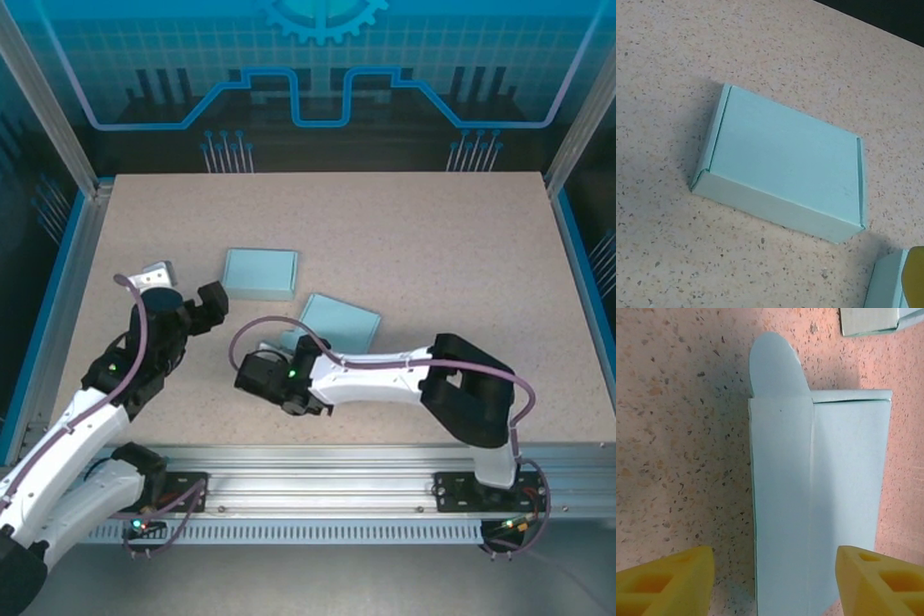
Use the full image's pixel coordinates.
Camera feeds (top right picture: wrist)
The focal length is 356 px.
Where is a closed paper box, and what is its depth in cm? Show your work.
Location: (782, 162)
Edges: (707, 137), (864, 195)
Apparent span = √((864 - 707)² + (195 - 137)²) = 167 px
Actual span ≈ 15.4 cm
Depth = focal length × actual span / apparent span = 356 × 15.4 / 167 = 32.8 cm
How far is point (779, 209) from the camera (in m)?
0.305
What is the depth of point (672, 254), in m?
0.282
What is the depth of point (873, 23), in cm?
57.9
